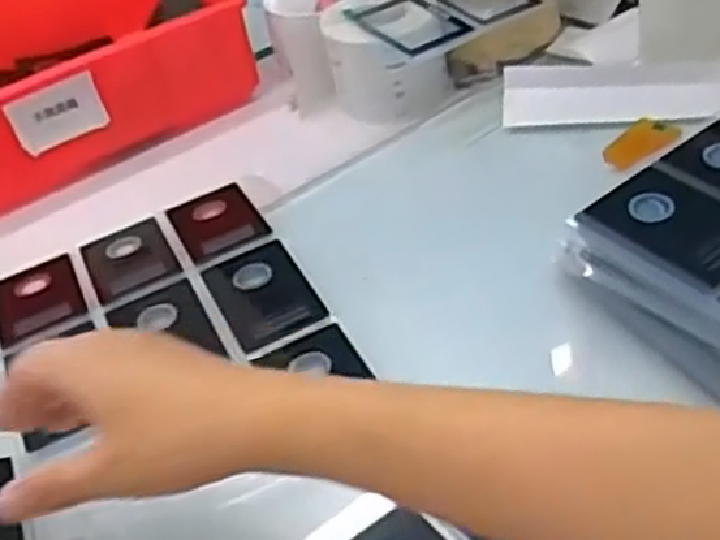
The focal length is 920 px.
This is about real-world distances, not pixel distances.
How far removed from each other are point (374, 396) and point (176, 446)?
78 millimetres

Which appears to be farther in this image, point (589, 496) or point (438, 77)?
point (438, 77)

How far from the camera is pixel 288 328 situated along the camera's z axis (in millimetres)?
573

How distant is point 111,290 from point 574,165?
33.0cm

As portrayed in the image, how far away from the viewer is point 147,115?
0.768m

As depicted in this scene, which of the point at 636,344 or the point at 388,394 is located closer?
the point at 388,394

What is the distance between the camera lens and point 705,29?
2.265 ft

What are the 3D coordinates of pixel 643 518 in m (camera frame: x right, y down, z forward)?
(0.095, 0.083, 0.298)

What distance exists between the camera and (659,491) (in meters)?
0.293

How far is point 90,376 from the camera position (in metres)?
0.382

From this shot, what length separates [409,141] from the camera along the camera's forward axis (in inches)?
28.13

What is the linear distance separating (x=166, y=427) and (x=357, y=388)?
0.075m

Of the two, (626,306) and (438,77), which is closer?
(626,306)

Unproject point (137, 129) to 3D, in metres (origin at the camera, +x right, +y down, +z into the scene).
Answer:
(-0.175, -0.111, 0.767)

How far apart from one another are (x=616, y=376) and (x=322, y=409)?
235 mm

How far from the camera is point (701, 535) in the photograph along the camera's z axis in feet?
0.937

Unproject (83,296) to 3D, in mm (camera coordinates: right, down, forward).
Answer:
(-180, 18, 635)

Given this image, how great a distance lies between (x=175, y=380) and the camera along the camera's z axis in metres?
0.363

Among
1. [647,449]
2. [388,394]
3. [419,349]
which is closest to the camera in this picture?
[647,449]

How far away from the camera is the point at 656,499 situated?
0.964ft

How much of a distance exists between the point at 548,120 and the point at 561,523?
438mm

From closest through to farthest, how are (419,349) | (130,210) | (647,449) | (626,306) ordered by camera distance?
1. (647,449)
2. (626,306)
3. (419,349)
4. (130,210)

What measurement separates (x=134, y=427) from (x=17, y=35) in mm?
592
